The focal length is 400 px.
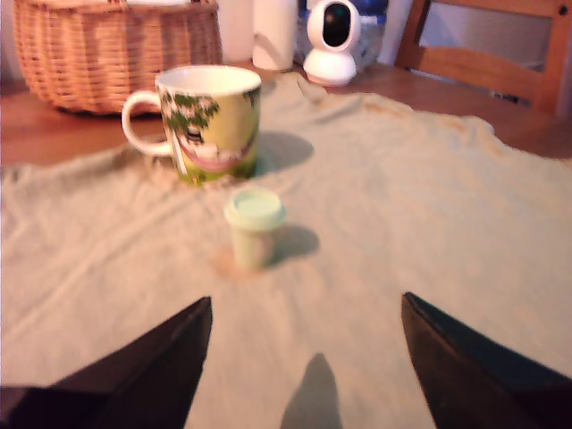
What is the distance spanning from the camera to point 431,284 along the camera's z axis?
245 mm

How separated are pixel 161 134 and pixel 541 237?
0.354m

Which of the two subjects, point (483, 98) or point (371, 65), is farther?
point (371, 65)

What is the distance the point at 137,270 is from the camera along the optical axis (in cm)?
24.0

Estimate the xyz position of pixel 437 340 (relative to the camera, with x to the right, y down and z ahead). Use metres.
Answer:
(0.036, 0.030, 0.099)

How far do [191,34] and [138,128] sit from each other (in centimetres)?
11.3

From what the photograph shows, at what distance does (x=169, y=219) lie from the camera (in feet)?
0.940

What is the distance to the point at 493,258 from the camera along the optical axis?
270mm

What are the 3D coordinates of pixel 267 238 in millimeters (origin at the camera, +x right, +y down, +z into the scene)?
(-12, 12, 231)

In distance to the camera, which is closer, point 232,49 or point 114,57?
point 114,57

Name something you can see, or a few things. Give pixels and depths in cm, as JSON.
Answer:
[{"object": "small muted-green coffee capsule", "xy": [255, 228], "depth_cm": 22.2}, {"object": "printed coffee cup", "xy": [207, 121], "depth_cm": 29.6}]

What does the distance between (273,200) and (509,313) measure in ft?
0.486

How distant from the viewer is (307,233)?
0.282 meters

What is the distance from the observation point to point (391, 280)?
0.246 m

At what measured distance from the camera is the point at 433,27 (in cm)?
87.2

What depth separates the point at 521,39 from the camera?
799 mm

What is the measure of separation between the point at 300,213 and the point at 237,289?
3.65 inches

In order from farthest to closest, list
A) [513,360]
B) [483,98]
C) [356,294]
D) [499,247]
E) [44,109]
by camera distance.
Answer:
[483,98], [44,109], [499,247], [356,294], [513,360]
